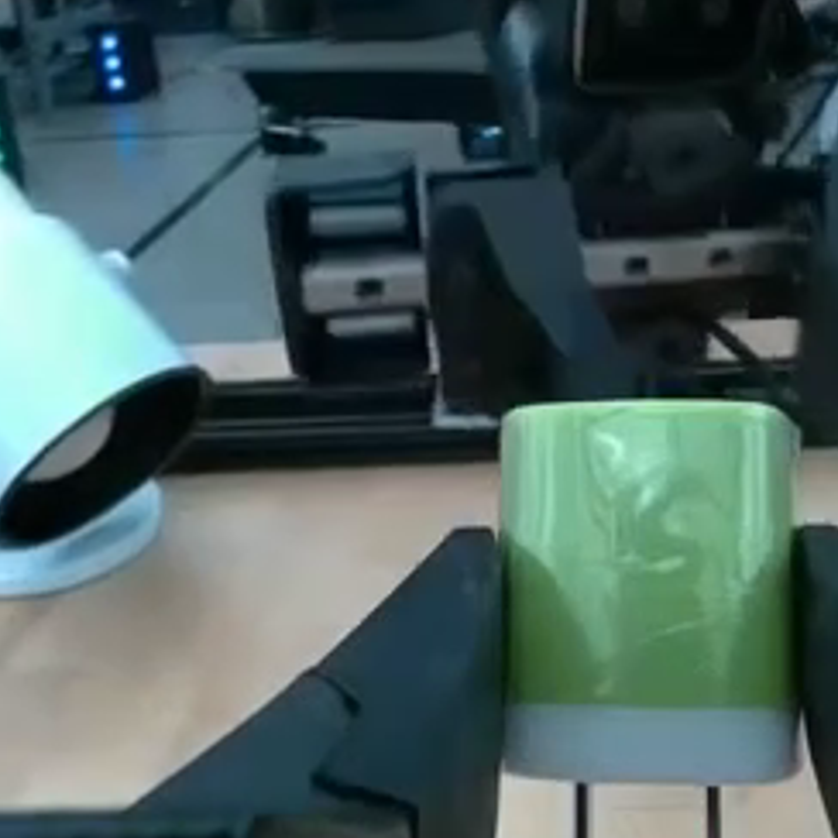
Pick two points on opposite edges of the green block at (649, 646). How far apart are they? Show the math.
Actual size ≈ 3.4 cm
Edge pixels: (649, 400), (649, 781)
Size in pixels = 781 - 400 = 381 px
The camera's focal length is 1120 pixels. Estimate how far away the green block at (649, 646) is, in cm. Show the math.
Distance = focal length × actual size / size in pixels = 1120 × 3.4 / 381 = 10.0 cm
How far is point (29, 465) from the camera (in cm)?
42.0
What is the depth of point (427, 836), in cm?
6.6
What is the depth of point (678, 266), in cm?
25.6
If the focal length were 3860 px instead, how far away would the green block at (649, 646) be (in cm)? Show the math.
Distance = focal length × actual size / size in pixels = 3860 × 3.4 / 381 = 34.4 cm
